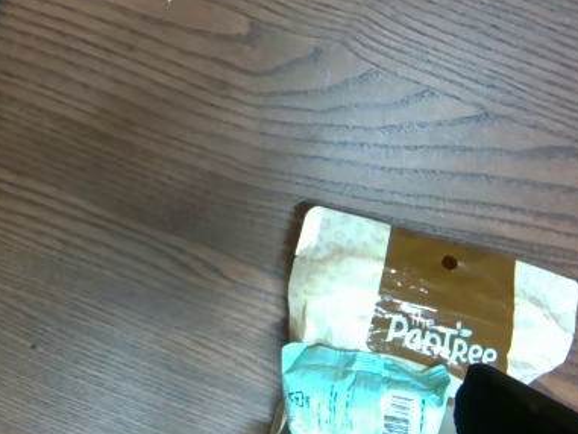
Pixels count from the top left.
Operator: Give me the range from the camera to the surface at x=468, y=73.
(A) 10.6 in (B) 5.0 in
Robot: (A) 10.6 in
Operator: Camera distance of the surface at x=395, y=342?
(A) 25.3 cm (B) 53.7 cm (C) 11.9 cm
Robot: (A) 25.3 cm
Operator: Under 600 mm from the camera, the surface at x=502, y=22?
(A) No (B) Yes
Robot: (B) Yes
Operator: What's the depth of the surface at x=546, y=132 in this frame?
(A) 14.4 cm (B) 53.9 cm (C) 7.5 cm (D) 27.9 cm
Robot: (D) 27.9 cm
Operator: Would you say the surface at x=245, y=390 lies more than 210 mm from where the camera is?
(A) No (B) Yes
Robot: (B) Yes
